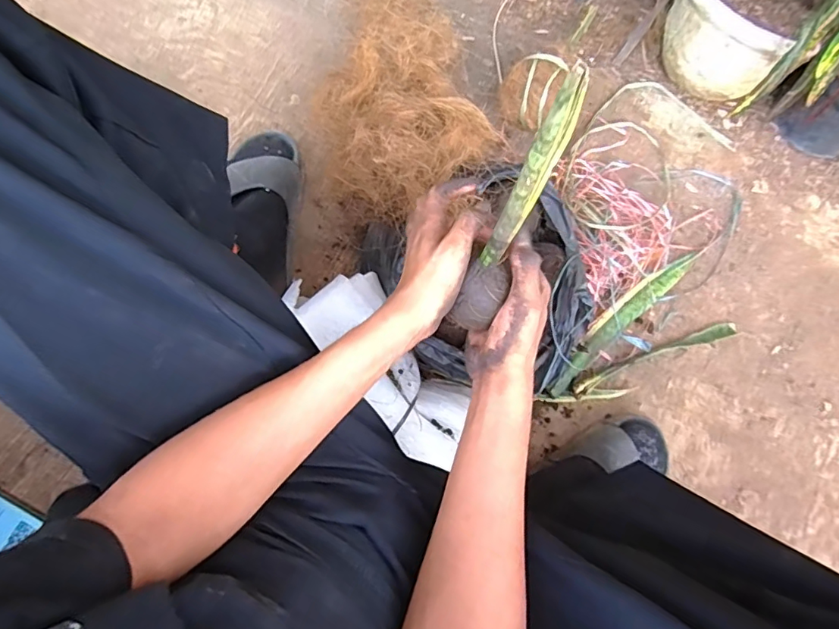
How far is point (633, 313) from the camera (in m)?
0.66
